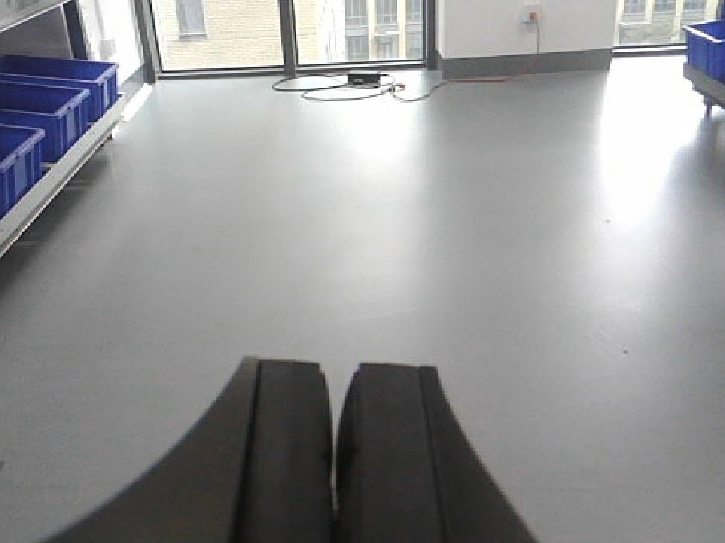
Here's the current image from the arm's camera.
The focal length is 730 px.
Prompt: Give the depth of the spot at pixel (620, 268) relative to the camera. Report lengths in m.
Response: about 2.01 meters

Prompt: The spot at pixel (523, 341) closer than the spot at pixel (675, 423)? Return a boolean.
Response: false

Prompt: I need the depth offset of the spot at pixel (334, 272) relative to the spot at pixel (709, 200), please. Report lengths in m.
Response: about -0.33 meters

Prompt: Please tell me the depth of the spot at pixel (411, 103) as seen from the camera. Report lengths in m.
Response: about 3.53 meters

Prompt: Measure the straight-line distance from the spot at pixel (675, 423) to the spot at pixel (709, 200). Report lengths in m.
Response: about 1.15 meters

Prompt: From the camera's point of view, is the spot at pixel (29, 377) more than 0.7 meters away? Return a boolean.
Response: true

